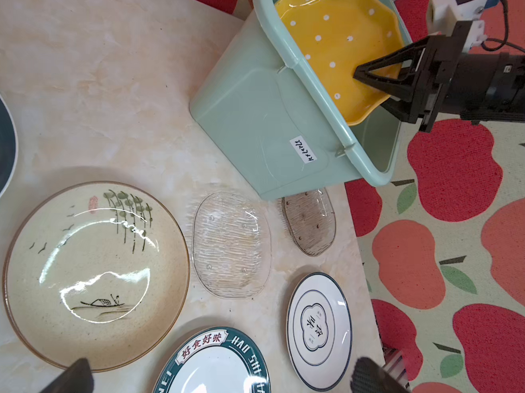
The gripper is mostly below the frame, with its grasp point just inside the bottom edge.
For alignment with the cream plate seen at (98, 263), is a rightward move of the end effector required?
no
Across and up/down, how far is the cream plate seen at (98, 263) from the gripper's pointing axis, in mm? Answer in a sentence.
In the tool frame, pointing the fingers straight at the cream plate seen at (98, 263) calls for a shift of 136 mm to the left and 87 mm down.
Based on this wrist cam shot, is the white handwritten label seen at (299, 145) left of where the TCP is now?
no
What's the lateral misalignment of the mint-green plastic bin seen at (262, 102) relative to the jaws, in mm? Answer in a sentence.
Compared with the fingertips, the mint-green plastic bin seen at (262, 102) sits off to the side by 51 mm to the right.
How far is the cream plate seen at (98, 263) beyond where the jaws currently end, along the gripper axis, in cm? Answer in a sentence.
The forward distance from the fingertips along the gripper's axis to the cream plate seen at (98, 263) is 18.3 cm.
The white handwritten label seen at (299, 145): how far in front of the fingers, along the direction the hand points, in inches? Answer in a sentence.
The gripper's remaining advance to be level with the white handwritten label seen at (299, 145) is 10.9 in.
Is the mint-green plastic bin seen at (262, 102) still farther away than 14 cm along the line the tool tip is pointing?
yes
